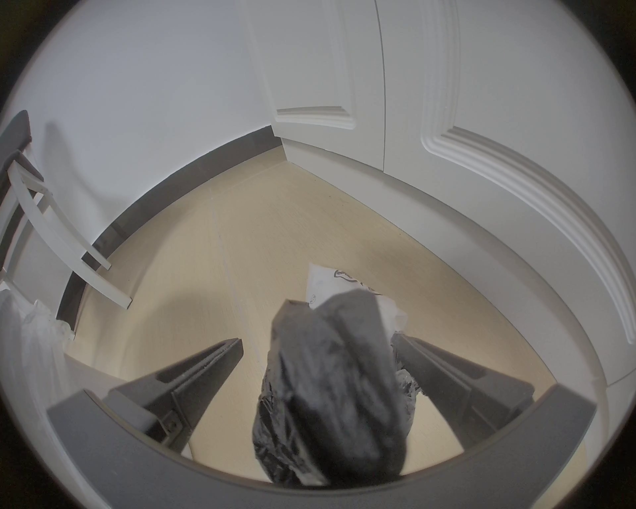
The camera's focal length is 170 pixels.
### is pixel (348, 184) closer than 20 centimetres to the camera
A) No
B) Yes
A

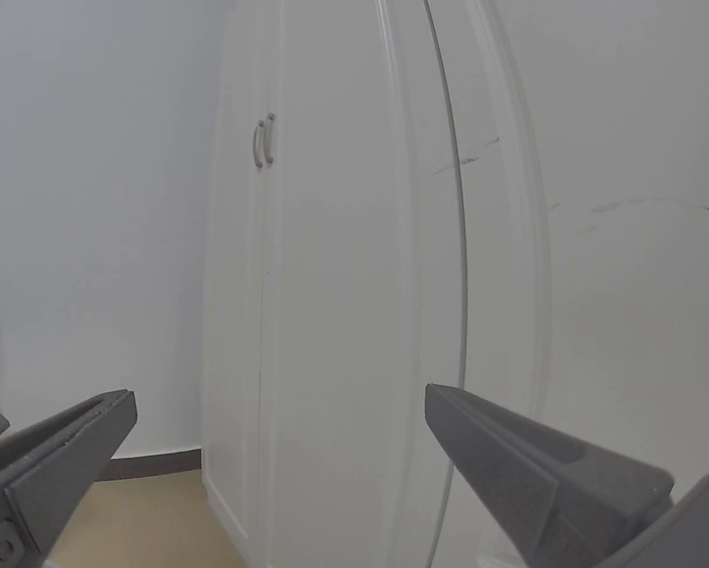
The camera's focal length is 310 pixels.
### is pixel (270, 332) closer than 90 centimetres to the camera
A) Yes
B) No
A

